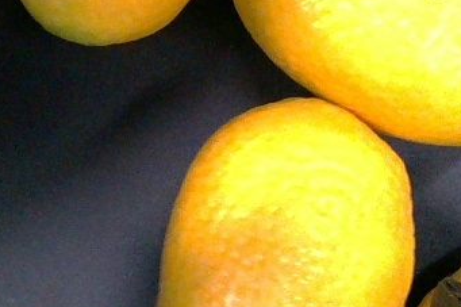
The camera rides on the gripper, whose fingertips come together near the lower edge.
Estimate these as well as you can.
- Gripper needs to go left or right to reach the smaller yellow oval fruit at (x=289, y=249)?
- Right
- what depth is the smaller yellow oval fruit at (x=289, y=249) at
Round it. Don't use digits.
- Ten centimetres
